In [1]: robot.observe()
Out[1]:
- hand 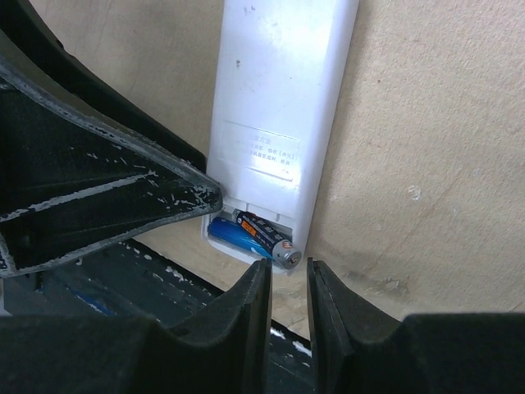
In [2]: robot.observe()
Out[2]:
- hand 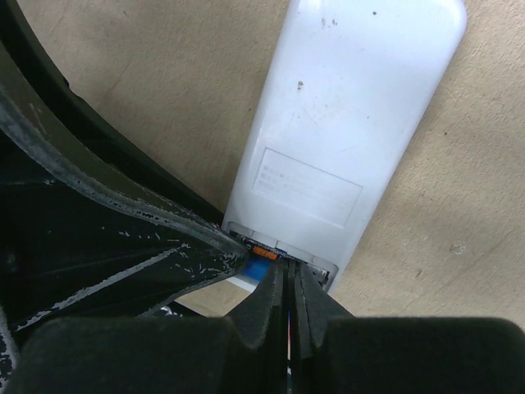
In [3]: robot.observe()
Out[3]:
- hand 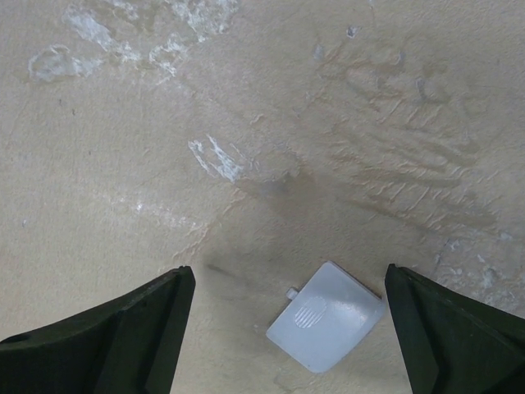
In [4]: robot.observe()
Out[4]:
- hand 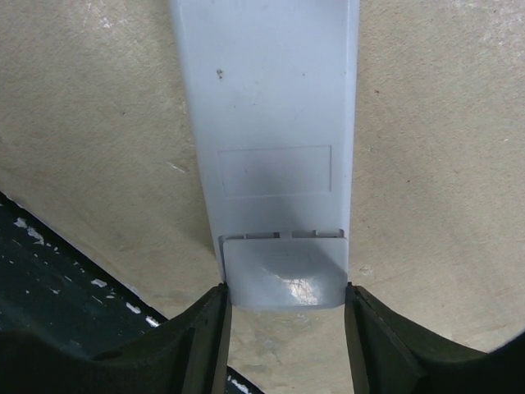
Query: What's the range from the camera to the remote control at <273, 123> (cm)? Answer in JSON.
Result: {"result_cm": 11.1}
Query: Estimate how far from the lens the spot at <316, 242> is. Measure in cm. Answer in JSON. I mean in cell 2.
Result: {"result_cm": 13.9}
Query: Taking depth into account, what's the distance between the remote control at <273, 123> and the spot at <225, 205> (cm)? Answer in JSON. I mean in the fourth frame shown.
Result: {"result_cm": 3.4}
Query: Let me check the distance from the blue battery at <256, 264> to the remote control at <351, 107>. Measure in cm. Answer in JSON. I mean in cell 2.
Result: {"result_cm": 7.4}
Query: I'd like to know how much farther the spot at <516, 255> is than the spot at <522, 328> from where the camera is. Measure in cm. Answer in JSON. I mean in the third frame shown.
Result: {"result_cm": 6.8}
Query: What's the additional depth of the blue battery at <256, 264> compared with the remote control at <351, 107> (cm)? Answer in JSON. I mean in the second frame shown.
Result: {"result_cm": 3.4}
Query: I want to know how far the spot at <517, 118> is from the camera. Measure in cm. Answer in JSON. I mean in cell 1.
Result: {"result_cm": 12.1}
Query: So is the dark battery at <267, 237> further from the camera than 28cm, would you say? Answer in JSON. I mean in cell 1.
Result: {"result": false}
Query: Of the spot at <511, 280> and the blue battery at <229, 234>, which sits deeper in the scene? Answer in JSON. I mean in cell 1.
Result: {"result": "blue battery at <229, 234>"}
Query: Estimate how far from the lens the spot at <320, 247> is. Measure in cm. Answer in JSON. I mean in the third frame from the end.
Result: {"result_cm": 13.9}
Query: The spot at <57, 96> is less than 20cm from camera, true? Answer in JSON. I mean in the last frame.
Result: {"result": true}
